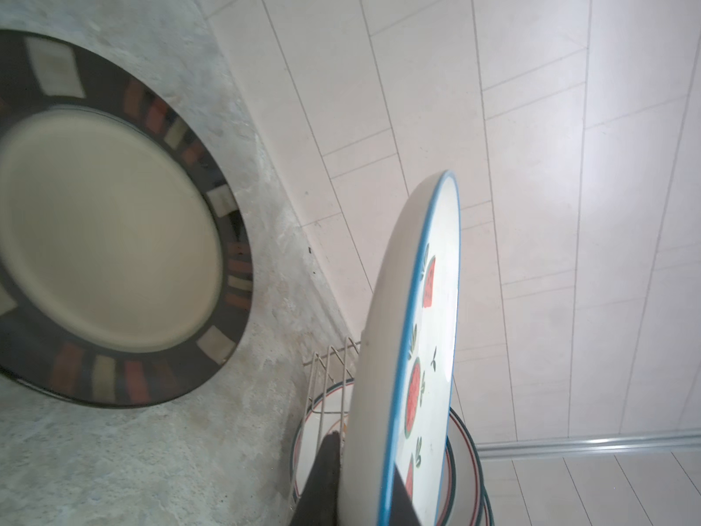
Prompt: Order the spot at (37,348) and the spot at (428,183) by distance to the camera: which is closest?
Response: the spot at (428,183)

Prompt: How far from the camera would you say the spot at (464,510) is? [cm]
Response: 28.7 centimeters

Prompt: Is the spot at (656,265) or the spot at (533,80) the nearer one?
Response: the spot at (533,80)

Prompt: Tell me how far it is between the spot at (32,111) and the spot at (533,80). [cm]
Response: 52.8 centimeters

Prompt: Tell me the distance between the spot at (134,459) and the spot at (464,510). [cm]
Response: 30.2 centimeters

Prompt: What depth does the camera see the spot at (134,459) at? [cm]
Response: 18.3 centimeters

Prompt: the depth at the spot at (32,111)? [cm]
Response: 16.8 centimeters

